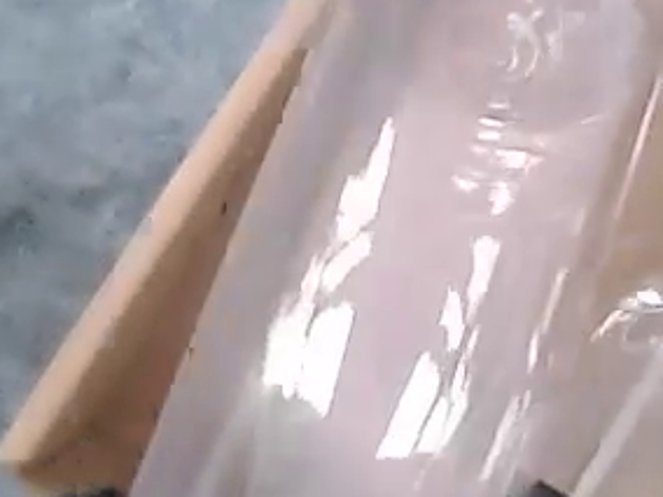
Prompt: Depth reading at the cardboard box at <157, 267>?
Response: 6.8 inches

Prompt: Give an estimate of the distance between the cardboard box at <157, 267> and the surface at <92, 208>.
Response: 1.8 inches

Prompt: Tell me the distance from the viewpoint to the surface at <92, 208>.
Response: 8.3 inches

Prompt: Is it the case that the surface at <547, 26> is closer to the camera than the surface at <10, 122>? True or false?
Response: True

Prompt: How far away from the viewer does the surface at <447, 164> sit?
Response: 5.4 inches

Prompt: Any idea how far the surface at <10, 122> is from the surface at <346, 332>?
Response: 4.3 inches

Prompt: For this image, is the surface at <526, 103> less than 4 inches away from the camera? True or false?
Response: False

